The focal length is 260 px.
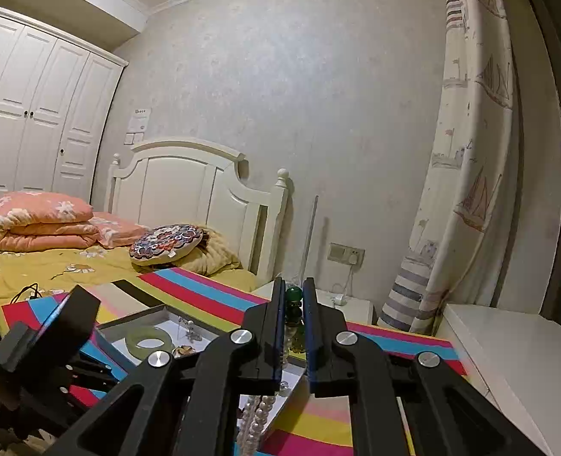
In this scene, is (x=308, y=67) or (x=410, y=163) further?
(x=308, y=67)

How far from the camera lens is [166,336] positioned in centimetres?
37.7

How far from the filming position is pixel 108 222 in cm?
153.0

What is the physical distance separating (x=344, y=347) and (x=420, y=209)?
1.010 meters

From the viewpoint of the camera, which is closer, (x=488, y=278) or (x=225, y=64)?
(x=488, y=278)

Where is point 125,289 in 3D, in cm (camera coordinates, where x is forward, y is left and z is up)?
(54.0, 36.9, -14.7)

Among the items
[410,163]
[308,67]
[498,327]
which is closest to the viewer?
[498,327]

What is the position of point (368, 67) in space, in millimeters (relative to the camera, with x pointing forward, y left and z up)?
(1199, -475, 883)

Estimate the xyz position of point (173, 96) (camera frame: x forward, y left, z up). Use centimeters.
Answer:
(167.8, 80.7, 96.9)

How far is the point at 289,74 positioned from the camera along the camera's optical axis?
1.357m

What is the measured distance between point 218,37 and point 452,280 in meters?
2.046

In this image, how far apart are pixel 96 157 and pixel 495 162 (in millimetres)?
2846

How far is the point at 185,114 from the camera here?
5.332 feet

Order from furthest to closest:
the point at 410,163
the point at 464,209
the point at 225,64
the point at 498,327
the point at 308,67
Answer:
the point at 225,64 > the point at 308,67 > the point at 410,163 > the point at 464,209 > the point at 498,327

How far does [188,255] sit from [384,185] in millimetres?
985

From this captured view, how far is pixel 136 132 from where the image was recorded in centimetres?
182.2

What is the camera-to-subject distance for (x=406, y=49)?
1.114 meters

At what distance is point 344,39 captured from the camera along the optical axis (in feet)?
4.060

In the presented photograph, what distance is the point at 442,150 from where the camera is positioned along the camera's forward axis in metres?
0.861

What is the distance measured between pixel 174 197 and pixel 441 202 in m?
1.474

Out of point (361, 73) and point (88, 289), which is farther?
point (361, 73)

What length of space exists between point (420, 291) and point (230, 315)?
0.667 metres

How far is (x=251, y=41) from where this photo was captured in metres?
1.447
